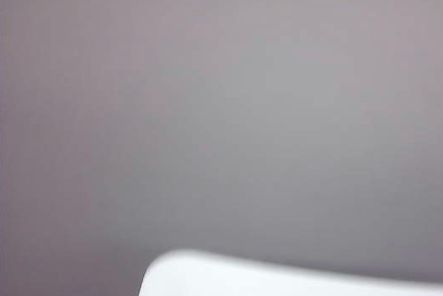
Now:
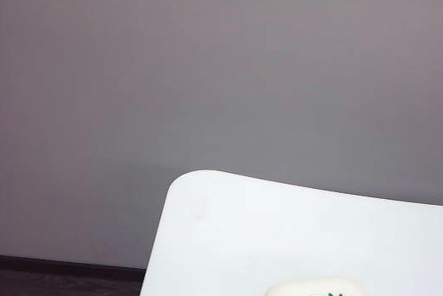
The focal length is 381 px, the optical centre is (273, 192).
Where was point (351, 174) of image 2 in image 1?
[327, 247]
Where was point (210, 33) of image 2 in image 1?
[191, 120]
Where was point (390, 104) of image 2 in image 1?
[359, 182]
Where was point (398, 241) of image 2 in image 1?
out of view
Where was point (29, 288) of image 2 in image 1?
out of view
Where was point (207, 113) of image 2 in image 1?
[186, 191]
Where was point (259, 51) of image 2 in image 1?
[237, 136]
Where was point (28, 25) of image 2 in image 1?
[15, 112]
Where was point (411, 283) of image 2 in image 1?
out of view
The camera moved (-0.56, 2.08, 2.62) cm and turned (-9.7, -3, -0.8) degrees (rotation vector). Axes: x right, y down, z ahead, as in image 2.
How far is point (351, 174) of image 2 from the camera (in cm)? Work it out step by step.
Same point in image 1: (327, 247)
Lens distortion: small
Corrected for the turn = (327, 247) rotated by (9.7, 3, 0.8) degrees = (347, 183)
Shift in y = 183 - 174 = 9 px, too small to triangulate
Estimated depth ≈ 94.0 cm
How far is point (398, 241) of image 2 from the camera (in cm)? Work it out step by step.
Same point in image 1: out of view, so can't triangulate
Estimated depth ≈ 44.7 cm
